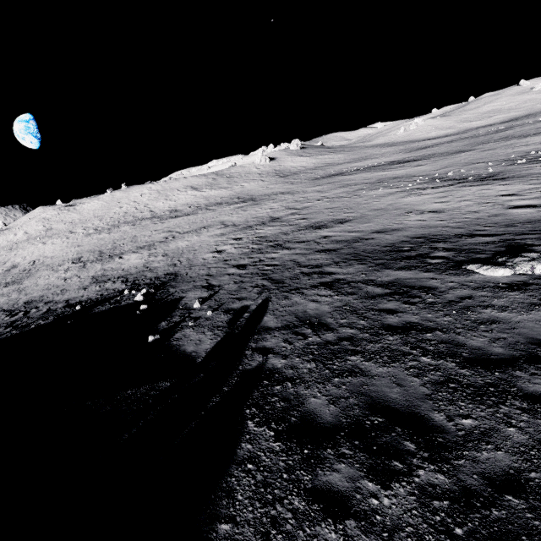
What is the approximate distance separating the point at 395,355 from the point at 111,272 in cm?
2375

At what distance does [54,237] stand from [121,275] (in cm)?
3857

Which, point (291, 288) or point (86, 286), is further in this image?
point (86, 286)

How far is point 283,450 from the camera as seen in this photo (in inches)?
183

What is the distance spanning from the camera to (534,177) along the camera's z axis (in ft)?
66.9

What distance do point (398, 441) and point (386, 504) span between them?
1.02 metres

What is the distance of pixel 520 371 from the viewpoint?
5352 mm

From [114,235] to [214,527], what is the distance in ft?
142

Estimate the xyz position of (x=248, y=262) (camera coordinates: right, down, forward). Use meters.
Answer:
(-1.32, -0.49, 16.56)

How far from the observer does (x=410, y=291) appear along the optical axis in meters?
9.36

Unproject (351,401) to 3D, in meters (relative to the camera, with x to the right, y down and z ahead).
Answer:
(1.61, 2.62, 5.39)

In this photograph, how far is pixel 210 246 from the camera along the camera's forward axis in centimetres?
2339

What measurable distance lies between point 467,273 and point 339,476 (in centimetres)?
867

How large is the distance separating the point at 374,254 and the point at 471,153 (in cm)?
3672

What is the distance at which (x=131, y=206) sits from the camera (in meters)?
55.3

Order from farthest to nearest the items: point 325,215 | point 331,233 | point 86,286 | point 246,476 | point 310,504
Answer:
point 325,215 → point 86,286 → point 331,233 → point 246,476 → point 310,504

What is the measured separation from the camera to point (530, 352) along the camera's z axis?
5.76 m

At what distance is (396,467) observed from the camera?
4.07 m

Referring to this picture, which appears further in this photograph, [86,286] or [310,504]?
[86,286]

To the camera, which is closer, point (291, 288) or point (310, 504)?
point (310, 504)

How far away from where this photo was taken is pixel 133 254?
28.2 meters

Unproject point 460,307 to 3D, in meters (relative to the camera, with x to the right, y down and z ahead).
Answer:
(5.54, 1.07, 7.89)

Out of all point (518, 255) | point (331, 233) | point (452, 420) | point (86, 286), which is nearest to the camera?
point (452, 420)
